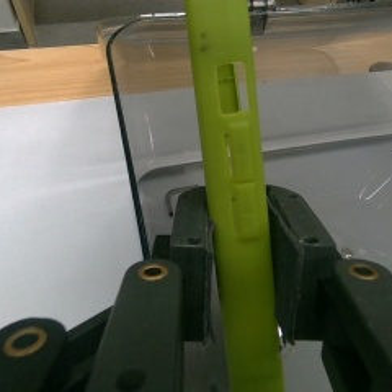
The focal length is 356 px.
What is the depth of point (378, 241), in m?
0.21
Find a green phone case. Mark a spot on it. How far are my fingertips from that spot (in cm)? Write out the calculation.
Where the fingertips would meet: pixel (232, 219), depth: about 11.4 cm
Green phone case: pixel (239, 203), depth: about 9.1 cm
Ahead = object depth - fingertip depth = 9.1 - 11.4 = -2.3 cm
Right of the fingertips: about 0.0 cm
Down from the fingertips: about -0.6 cm
Total distance = sqrt(ahead^2 + right^2 + down^2) = sqrt((-2.3)^2 + 0.0^2 + (-0.6)^2) = 2.4 cm
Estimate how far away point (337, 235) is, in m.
0.21
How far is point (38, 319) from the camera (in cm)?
6.4
